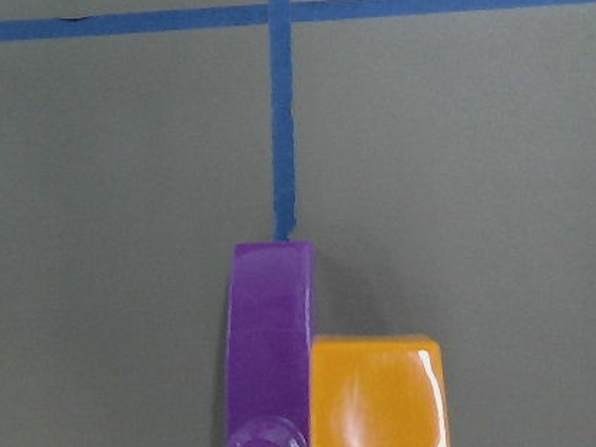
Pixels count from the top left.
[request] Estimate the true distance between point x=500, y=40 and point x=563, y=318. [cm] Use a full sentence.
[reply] The straight-line distance between point x=500, y=40 and point x=563, y=318 is 12.4 centimetres.
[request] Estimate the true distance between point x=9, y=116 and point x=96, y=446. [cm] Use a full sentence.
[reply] The straight-line distance between point x=9, y=116 and point x=96, y=446 is 15.1 centimetres.
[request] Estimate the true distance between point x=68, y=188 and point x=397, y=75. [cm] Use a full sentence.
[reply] The straight-line distance between point x=68, y=188 and point x=397, y=75 is 15.4 centimetres.
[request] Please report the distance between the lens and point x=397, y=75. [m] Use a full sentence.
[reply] The estimated depth of point x=397, y=75 from the camera is 0.292 metres.
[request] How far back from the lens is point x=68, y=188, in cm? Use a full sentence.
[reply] Point x=68, y=188 is at a depth of 29.7 centimetres.
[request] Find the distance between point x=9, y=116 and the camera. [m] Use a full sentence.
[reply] Point x=9, y=116 appears at a camera distance of 0.306 metres.
